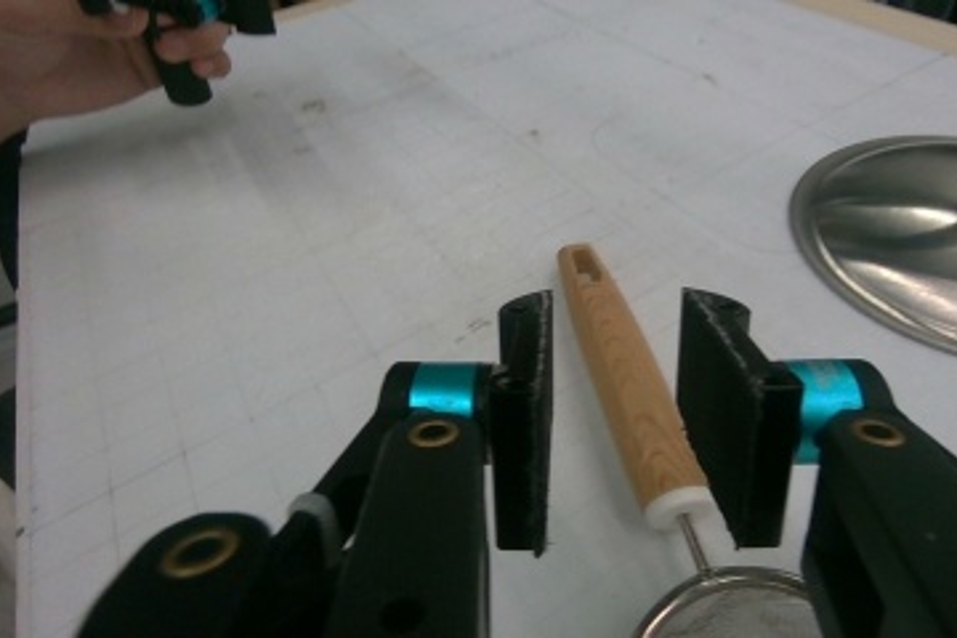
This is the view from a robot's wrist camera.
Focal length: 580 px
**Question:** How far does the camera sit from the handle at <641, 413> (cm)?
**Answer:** 17.1 centimeters

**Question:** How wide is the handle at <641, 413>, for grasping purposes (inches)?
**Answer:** 0.8 inches

